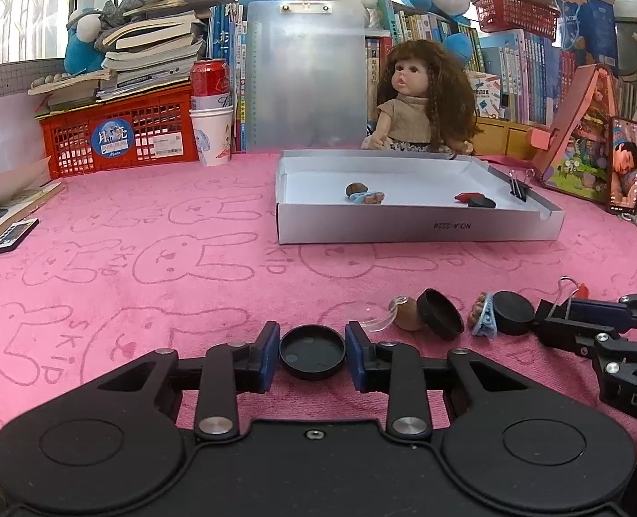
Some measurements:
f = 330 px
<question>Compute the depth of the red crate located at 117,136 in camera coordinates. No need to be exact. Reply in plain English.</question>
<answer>About 21 inches from the camera.</answer>
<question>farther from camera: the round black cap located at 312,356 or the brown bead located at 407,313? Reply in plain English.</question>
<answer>the brown bead</answer>
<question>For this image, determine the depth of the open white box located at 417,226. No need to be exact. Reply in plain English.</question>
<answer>The open white box located at 417,226 sits about 11 inches away.</answer>
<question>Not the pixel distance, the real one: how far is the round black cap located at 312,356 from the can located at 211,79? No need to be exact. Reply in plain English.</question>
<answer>I'd say 19 inches.</answer>
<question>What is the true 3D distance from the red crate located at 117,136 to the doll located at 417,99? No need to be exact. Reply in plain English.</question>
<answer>Roughly 22 inches in a straight line.</answer>
